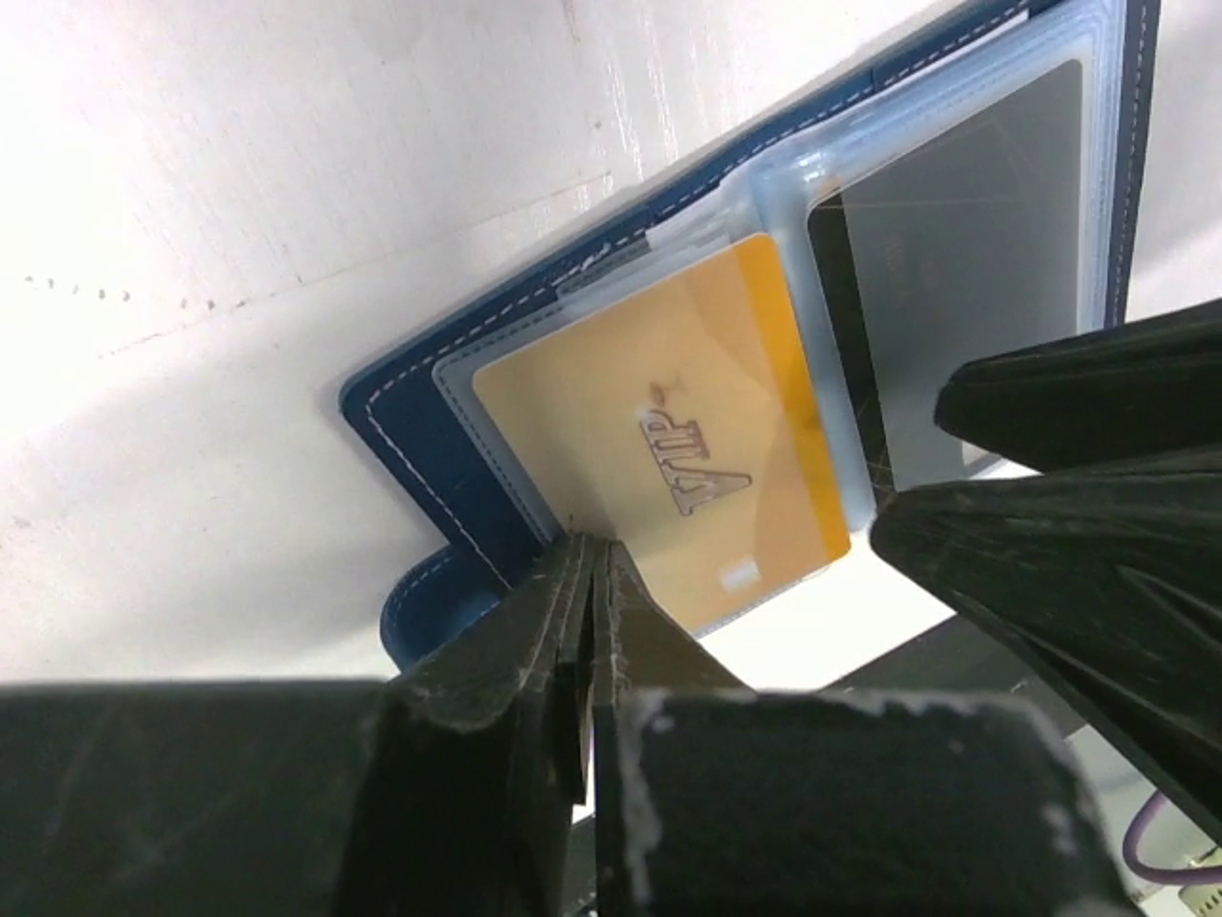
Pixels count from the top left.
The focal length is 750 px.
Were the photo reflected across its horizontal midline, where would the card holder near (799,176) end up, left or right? right
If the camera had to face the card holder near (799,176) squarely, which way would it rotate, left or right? right
